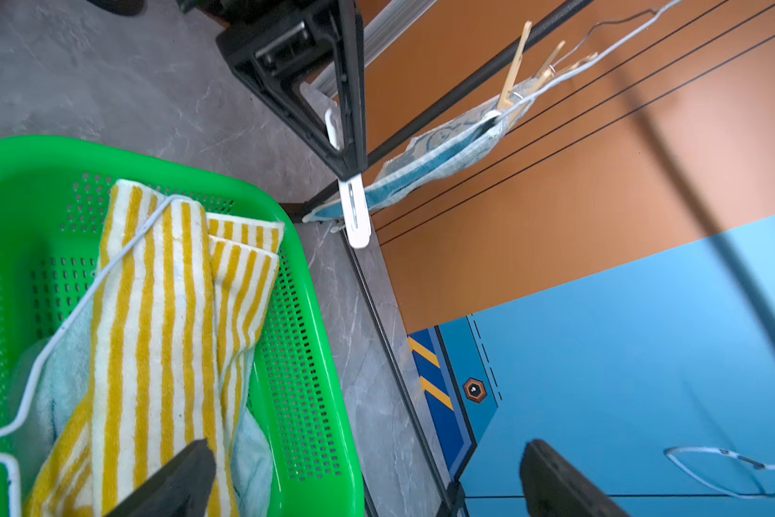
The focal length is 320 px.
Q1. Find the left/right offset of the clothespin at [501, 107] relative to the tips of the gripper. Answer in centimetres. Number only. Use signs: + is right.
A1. 11.2

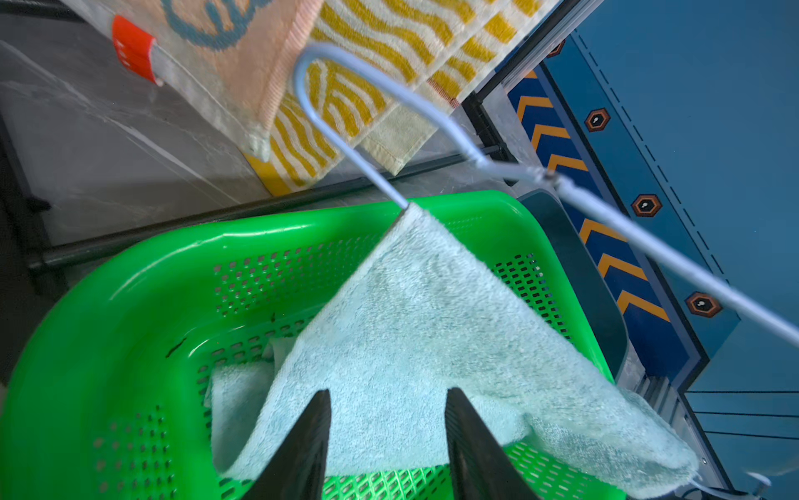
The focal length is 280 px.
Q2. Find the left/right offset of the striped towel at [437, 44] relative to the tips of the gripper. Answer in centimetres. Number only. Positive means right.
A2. 2.7

